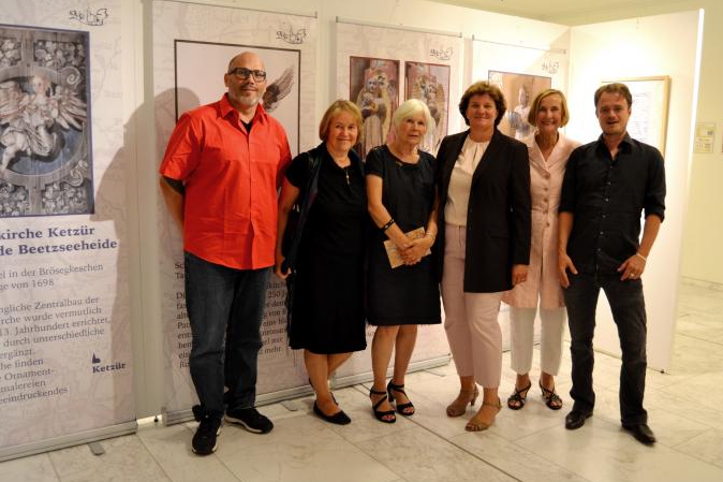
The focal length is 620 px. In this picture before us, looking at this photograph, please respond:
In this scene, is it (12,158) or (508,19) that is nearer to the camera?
(12,158)

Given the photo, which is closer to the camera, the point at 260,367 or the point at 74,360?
the point at 74,360

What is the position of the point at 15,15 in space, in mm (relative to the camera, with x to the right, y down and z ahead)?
(-1483, -966, 2636)

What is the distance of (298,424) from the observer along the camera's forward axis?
3.33m

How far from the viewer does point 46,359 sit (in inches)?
114

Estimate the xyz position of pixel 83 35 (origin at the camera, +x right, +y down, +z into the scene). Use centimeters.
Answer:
(-127, -93, 280)

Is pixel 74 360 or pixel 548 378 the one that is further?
pixel 548 378

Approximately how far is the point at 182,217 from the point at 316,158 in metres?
0.72

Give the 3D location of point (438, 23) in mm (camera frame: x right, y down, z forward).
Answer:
(492, -1399, 3988)

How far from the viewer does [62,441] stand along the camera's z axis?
298 centimetres

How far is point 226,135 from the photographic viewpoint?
2868 millimetres

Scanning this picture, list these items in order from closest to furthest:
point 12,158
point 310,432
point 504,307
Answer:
1. point 12,158
2. point 310,432
3. point 504,307

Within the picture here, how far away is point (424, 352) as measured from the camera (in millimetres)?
4217

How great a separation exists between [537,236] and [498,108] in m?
0.73

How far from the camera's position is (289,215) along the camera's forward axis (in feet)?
10.5

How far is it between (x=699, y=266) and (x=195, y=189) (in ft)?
20.9

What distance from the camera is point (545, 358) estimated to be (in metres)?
3.65

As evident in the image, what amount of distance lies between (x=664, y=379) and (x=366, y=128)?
2.60 m

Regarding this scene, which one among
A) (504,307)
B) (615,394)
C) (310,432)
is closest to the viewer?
(310,432)

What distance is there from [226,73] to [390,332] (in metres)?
1.59

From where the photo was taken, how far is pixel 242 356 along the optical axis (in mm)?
3221

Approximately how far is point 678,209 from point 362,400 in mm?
2433

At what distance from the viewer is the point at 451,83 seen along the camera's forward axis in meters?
4.07
